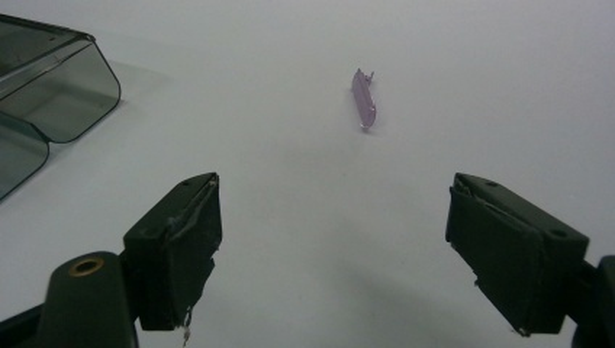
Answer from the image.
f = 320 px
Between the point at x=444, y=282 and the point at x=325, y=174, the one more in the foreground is the point at x=444, y=282.
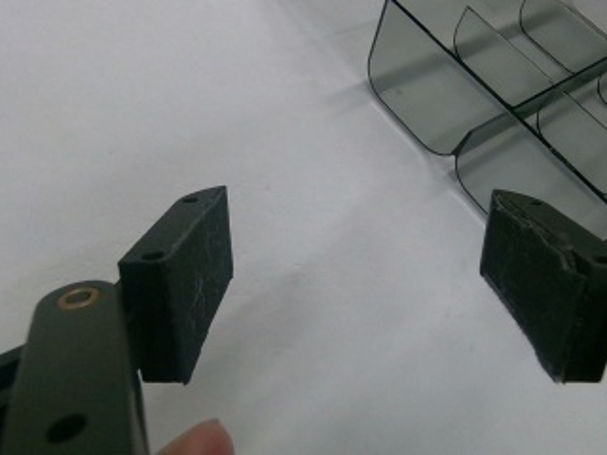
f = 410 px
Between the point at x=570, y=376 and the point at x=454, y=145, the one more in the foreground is the point at x=570, y=376.
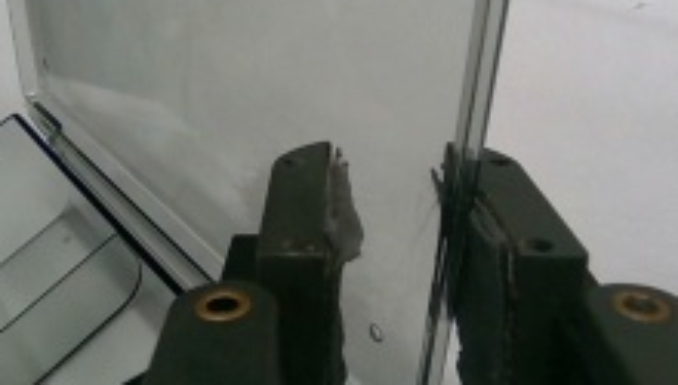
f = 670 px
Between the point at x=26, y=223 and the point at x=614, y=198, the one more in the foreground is the point at x=614, y=198.
